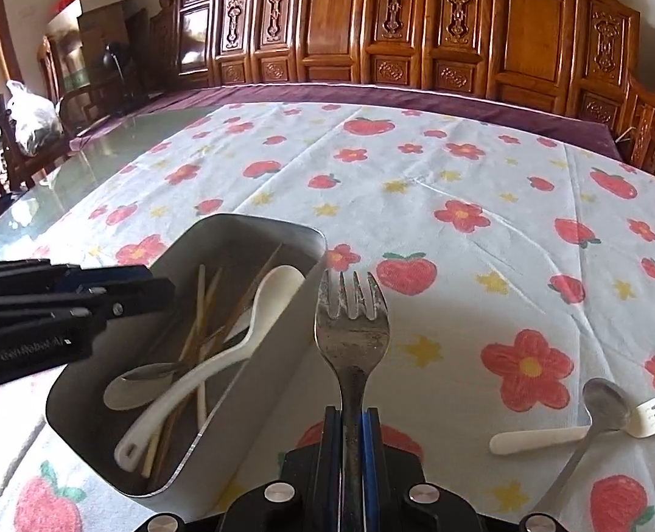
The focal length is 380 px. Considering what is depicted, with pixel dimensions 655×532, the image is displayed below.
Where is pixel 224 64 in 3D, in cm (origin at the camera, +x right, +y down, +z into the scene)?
(-45.7, -91.2, 145.5)

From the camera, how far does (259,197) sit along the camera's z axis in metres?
0.421

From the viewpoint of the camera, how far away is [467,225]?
346mm

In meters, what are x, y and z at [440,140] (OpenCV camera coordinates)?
(0.159, -0.187, 0.507)

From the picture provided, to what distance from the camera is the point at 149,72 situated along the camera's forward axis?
1.654 m

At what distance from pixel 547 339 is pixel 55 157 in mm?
1995

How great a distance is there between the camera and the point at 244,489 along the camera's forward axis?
0.595 feet

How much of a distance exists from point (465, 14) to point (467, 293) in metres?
1.144

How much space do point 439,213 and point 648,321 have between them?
0.749 ft

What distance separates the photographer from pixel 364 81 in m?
1.238

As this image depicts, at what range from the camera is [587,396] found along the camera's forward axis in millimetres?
192

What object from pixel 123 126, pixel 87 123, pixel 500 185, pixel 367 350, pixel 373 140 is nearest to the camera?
pixel 367 350

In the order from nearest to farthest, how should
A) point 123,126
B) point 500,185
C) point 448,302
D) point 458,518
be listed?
point 458,518 < point 448,302 < point 500,185 < point 123,126

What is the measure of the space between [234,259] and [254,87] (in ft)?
4.125

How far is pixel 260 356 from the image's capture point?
0.634ft

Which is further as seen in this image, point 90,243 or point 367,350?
point 90,243

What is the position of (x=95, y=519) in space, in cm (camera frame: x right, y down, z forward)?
(-15.5, 15.3, 16.5)

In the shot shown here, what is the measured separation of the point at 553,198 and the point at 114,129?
1016 millimetres

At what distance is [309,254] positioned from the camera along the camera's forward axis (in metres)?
0.278

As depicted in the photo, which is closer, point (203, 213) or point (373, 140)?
point (203, 213)

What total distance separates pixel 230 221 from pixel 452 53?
3.663 feet

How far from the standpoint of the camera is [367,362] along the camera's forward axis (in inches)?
5.15
